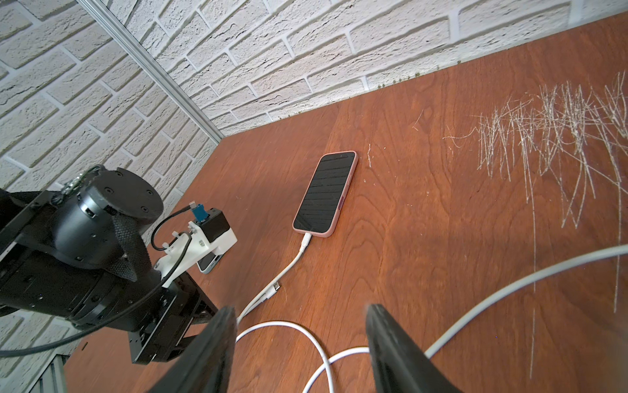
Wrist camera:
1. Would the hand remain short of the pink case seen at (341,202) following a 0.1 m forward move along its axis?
yep
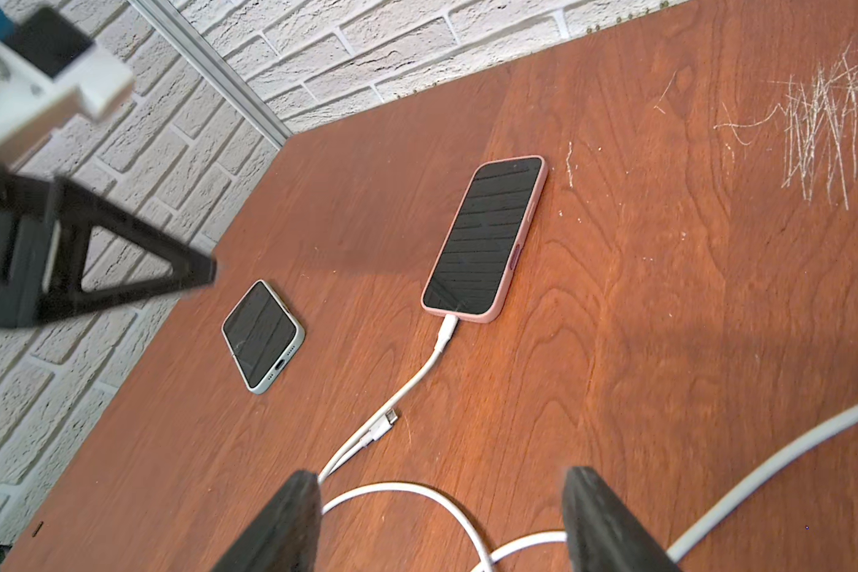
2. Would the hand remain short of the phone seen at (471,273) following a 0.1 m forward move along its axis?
yep
